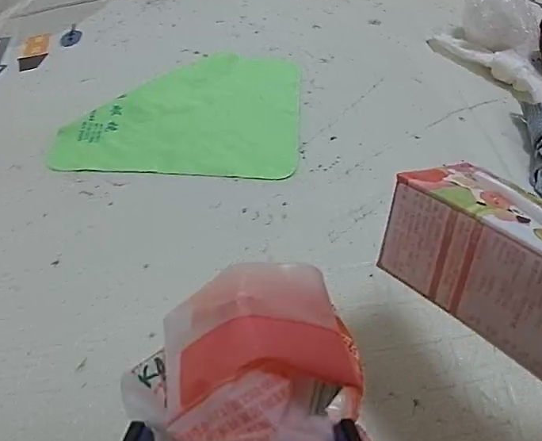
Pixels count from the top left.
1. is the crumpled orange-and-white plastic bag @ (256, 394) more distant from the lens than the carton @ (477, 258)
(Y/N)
N
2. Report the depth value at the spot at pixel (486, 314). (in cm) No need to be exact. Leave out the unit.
14
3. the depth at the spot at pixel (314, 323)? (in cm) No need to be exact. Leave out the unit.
11
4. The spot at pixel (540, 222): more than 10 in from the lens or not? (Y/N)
N
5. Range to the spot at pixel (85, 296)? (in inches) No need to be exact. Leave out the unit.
10
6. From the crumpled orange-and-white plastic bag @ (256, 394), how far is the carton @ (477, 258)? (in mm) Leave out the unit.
85
